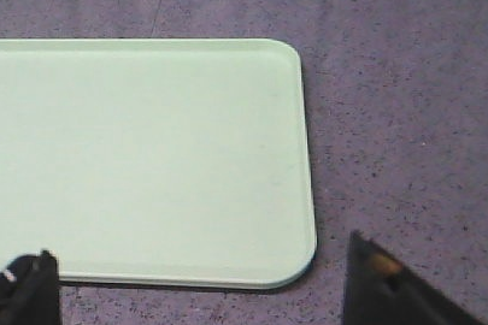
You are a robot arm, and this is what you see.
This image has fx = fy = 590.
L/R of the light-green tray located at (146,161) w.r.t. gripper	Left
the light-green tray located at (146,161) along-axis offset from the fingertips	301 millimetres
